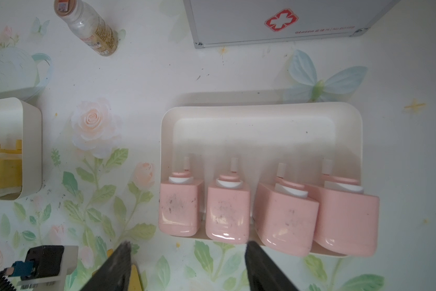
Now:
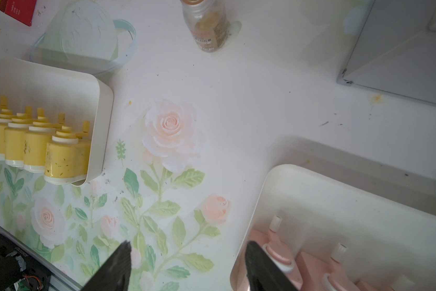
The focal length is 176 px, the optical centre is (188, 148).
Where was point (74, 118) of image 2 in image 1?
[9, 146]
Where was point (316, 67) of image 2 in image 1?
[181, 43]
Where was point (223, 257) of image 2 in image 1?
hidden
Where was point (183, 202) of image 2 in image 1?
[117, 181]
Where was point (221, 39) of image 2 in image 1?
[110, 42]
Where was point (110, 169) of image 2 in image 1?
[49, 179]
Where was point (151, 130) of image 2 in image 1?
[77, 130]
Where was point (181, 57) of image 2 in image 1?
[89, 65]
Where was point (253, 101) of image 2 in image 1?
[148, 80]
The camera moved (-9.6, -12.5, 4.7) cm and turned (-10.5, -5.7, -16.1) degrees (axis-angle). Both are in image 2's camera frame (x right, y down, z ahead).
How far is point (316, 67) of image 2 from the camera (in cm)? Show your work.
Match in image 1: (181, 43)
Lens distortion: small, but non-square pixels can throw off triangulation
Estimated depth: about 23.2 cm
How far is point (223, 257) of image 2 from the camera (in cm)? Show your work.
Match in image 1: hidden, so can't triangulate
Estimated depth: about 28.8 cm
